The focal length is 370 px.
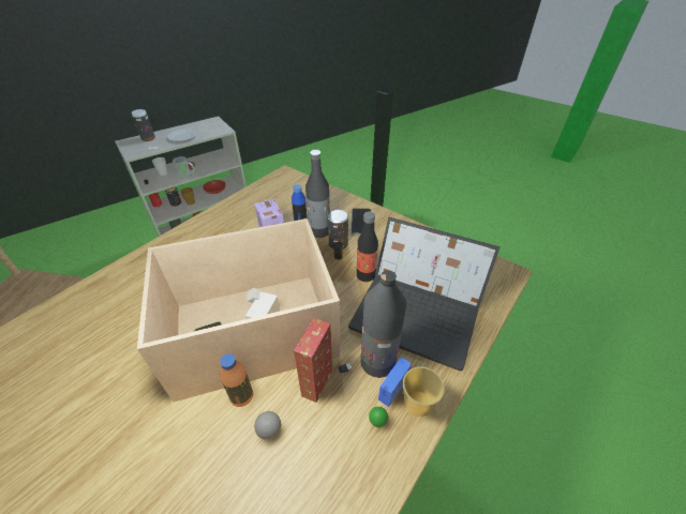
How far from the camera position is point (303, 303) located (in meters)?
1.059

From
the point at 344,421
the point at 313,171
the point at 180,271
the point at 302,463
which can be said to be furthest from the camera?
the point at 313,171

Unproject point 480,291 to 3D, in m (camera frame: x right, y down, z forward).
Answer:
(0.378, 0.096, 1.014)

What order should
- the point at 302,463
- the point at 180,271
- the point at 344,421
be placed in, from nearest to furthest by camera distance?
1. the point at 302,463
2. the point at 344,421
3. the point at 180,271

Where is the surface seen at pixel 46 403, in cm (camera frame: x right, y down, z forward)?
(-68.0, 33.6, 84.8)

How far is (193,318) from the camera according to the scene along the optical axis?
1.020 meters

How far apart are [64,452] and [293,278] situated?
64.9cm

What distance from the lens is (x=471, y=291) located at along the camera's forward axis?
3.362ft

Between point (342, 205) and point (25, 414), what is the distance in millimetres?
1076

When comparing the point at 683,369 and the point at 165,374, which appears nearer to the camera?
the point at 165,374

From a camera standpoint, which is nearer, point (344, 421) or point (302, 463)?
point (302, 463)

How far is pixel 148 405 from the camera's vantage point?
2.771 ft

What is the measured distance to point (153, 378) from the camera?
893mm

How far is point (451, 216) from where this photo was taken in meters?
2.718

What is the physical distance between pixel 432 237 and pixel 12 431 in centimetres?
108.2

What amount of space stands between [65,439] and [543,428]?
1.718m

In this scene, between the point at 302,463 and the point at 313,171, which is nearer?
the point at 302,463

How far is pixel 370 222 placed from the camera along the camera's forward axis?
98.6 cm

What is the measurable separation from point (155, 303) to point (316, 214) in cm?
55.5

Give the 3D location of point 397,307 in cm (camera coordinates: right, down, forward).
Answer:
(10.8, 10.1, 73.5)

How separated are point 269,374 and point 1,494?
545 mm

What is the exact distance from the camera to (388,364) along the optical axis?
2.823ft

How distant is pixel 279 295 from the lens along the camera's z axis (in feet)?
3.552
